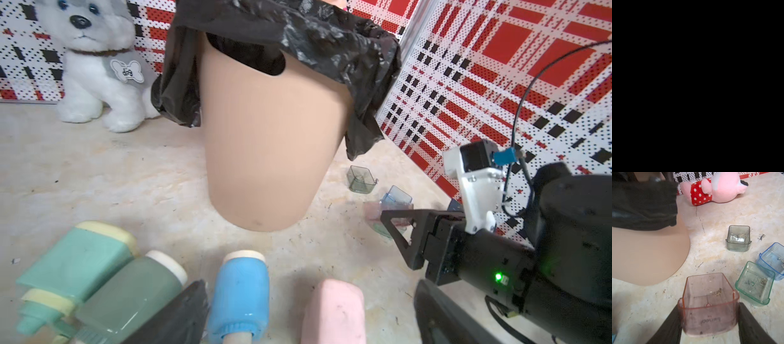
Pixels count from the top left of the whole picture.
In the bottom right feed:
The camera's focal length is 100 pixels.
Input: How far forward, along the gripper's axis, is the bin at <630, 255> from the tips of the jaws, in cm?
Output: 6.5 cm
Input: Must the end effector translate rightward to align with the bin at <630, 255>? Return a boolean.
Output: False
